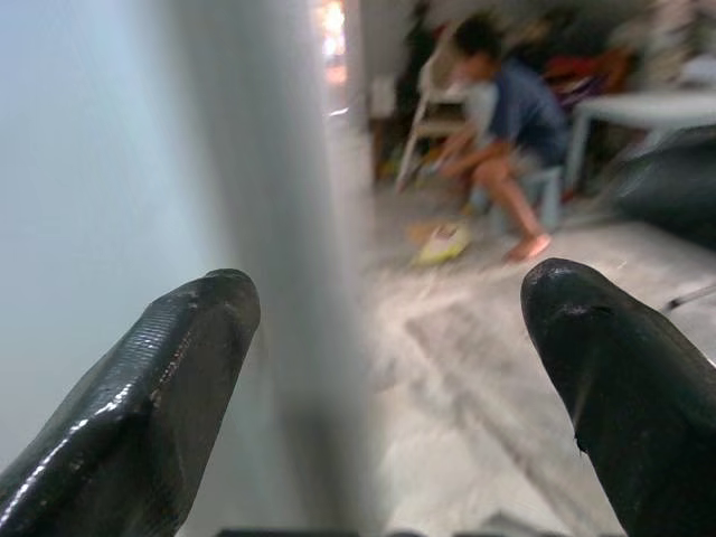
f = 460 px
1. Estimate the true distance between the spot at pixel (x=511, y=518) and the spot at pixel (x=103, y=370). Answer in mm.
996
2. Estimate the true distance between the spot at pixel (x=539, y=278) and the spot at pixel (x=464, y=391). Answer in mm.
1136
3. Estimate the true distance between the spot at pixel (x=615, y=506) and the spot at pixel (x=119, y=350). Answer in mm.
80
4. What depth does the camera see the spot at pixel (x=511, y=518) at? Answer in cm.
87.7
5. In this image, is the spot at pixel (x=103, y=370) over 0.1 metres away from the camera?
nope
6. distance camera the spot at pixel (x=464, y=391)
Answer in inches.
45.9
